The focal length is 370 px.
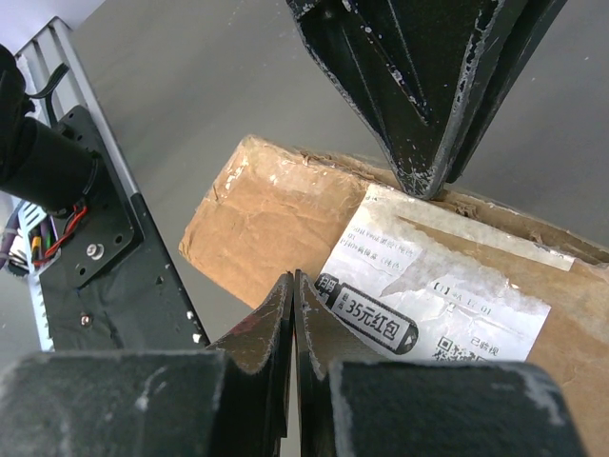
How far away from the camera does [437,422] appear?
0.100 feet

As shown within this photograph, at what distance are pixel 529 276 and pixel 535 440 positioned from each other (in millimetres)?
107

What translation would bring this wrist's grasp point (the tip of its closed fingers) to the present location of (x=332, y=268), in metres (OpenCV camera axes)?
(0.015, -0.006, 0.002)

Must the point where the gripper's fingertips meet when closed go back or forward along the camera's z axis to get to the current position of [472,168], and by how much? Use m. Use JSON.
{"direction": "forward", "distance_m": 0.066}

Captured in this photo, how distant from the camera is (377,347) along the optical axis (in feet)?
0.437

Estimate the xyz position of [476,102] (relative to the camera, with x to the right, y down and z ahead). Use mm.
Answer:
(51, -38, 109)

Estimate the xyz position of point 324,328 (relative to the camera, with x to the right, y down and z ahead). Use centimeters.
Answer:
(0.5, 2.4, 9.1)

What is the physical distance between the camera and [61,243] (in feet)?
1.043

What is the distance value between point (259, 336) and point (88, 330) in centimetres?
25.3

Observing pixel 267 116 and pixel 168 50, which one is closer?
pixel 267 116

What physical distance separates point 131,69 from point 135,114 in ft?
0.222

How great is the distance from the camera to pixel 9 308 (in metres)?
0.331

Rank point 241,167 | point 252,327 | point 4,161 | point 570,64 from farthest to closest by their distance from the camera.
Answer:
point 4,161 → point 570,64 → point 241,167 → point 252,327

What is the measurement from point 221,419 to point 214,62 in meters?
0.360

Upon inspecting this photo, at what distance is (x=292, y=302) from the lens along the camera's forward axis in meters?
0.115

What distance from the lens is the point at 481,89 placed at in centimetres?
10.6

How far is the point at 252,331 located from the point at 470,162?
180 millimetres

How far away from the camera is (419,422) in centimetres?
3.0

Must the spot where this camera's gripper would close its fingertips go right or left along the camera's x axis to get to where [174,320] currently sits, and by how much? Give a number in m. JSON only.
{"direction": "left", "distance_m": 0.086}

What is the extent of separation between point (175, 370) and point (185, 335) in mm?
236

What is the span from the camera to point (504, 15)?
3.32 inches

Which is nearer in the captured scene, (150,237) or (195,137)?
(150,237)

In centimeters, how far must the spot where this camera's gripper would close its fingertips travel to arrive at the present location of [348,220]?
3.4

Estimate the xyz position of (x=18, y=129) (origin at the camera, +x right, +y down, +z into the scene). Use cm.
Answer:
(-21.4, -7.6, 27.6)

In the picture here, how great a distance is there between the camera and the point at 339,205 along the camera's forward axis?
0.158m

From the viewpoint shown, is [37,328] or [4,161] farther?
[37,328]

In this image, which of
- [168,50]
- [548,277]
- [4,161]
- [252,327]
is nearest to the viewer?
[252,327]
